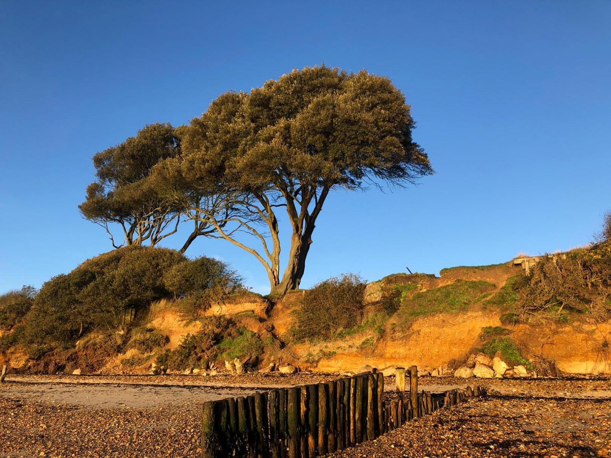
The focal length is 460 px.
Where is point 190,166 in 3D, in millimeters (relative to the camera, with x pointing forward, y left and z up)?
(29078, 7315, 3975)

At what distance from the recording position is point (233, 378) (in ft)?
65.3

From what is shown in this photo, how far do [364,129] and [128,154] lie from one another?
84.8 ft

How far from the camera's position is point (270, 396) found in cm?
834

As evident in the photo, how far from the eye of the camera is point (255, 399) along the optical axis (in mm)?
8055

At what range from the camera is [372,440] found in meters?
9.55

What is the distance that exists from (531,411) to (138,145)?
39.0 metres

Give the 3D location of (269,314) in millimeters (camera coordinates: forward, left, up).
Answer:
(26609, 2071, -4996)

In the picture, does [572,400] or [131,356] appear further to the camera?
[131,356]

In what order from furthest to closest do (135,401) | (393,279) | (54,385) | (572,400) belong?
(393,279), (54,385), (135,401), (572,400)

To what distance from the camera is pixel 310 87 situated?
94.8 ft

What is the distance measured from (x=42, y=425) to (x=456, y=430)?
33.3ft

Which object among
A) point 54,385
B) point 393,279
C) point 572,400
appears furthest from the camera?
point 393,279

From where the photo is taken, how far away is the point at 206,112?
30.2 m

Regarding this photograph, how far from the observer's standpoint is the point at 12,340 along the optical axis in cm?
3111

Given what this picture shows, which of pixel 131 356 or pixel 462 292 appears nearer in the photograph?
pixel 462 292

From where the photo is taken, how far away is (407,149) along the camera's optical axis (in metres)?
29.3

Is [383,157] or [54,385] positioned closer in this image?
[54,385]

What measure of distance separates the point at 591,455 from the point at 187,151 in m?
27.2

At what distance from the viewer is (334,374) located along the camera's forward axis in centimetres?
1953

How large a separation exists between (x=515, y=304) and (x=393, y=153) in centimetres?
1196

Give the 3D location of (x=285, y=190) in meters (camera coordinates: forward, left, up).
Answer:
(27.94, 1.23, 2.35)

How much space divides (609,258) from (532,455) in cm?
1231
